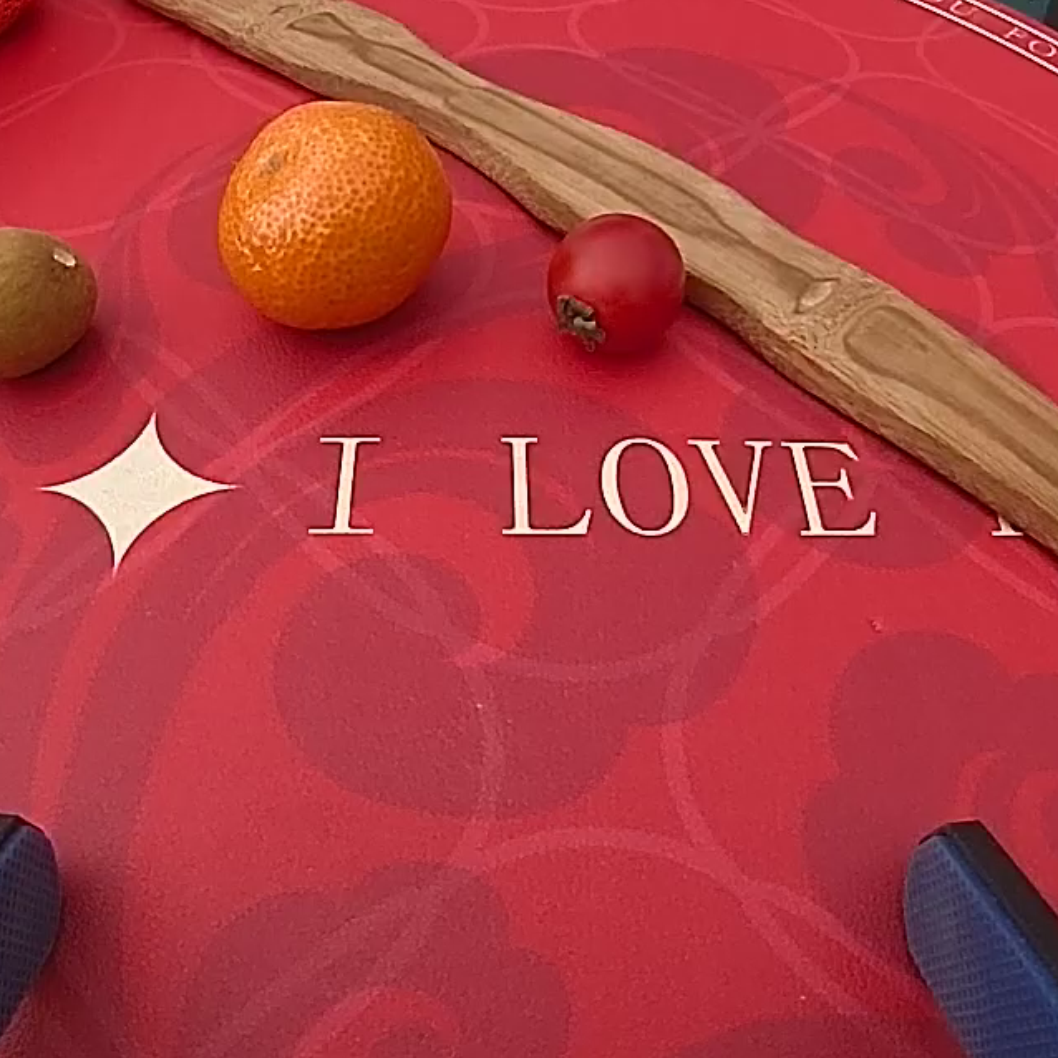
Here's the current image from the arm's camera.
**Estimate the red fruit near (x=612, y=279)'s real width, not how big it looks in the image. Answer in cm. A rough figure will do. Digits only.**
2

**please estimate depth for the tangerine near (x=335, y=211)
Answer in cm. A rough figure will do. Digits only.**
14

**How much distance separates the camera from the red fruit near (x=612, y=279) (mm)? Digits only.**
149

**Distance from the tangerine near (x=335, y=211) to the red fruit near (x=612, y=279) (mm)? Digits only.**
42

